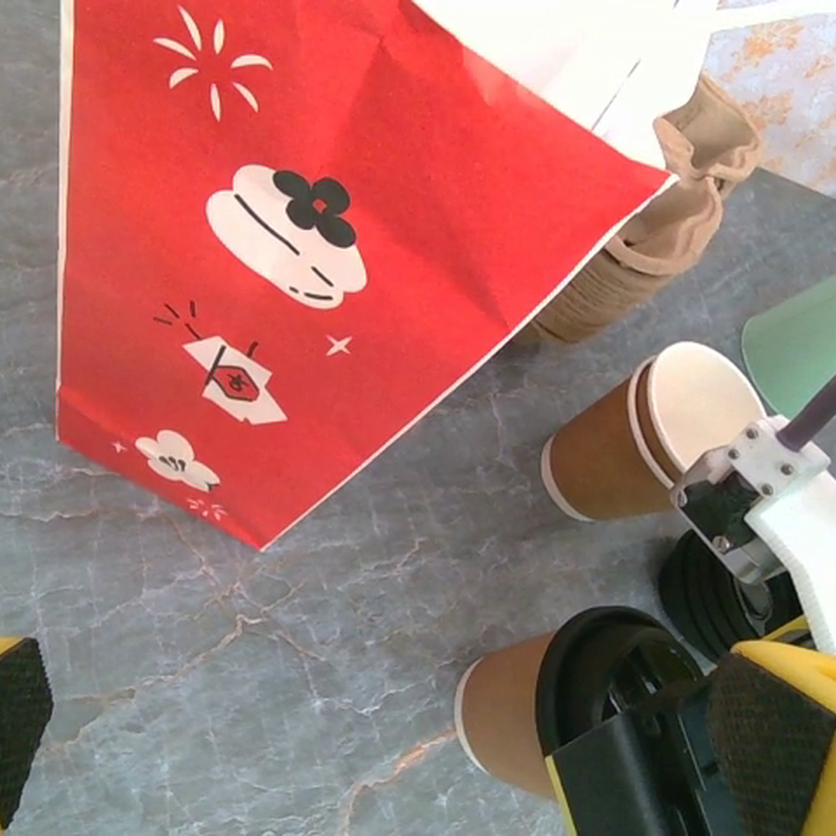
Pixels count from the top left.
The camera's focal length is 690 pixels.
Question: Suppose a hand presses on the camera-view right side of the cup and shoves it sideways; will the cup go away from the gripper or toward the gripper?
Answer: toward the gripper

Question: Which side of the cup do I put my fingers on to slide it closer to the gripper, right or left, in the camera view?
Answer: right

